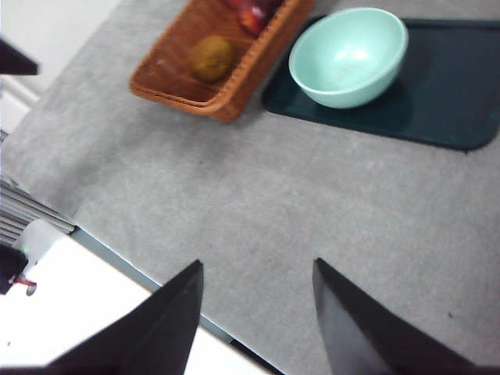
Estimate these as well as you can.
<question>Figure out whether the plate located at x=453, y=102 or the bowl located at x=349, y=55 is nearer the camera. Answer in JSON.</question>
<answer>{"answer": "plate"}</answer>
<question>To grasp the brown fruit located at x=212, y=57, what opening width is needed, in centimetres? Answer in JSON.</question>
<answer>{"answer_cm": 6.9}</answer>
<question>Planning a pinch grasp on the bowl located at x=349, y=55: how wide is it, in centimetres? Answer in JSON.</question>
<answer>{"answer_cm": 11.9}</answer>
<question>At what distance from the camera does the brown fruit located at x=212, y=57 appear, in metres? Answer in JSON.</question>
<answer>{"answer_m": 0.480}</answer>
